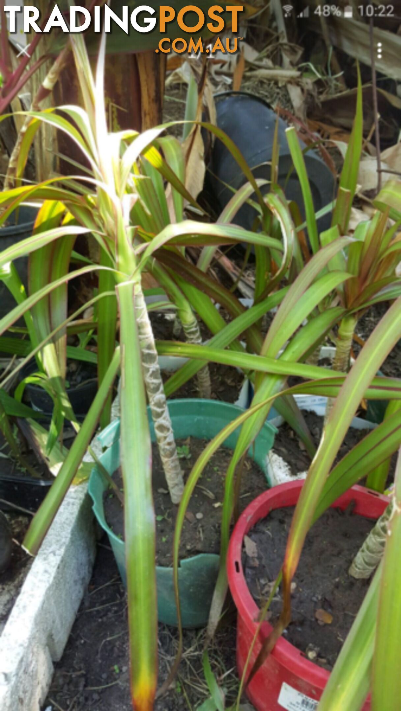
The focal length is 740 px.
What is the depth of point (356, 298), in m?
0.71
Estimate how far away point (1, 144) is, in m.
1.05
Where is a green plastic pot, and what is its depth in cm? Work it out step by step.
Pixel: (197, 565)
Endpoints: (167, 622), (188, 398)
Apparent size = sqrt((188 - 167)**2 + (622 - 398)**2) = 225 px
Actual size ~ 23.4 cm
Distance = focal length * actual size / apparent size = 740 * 23.4 / 225 = 77.0 cm
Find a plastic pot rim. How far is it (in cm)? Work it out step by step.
Pixel: (239, 581)
Endpoints: (272, 655), (299, 480)
Apparent size = sqrt((299 - 272)**2 + (655 - 480)**2) = 177 px
Actual size ~ 15.8 cm
Distance = focal length * actual size / apparent size = 740 * 15.8 / 177 = 66.1 cm
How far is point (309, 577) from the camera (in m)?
0.69
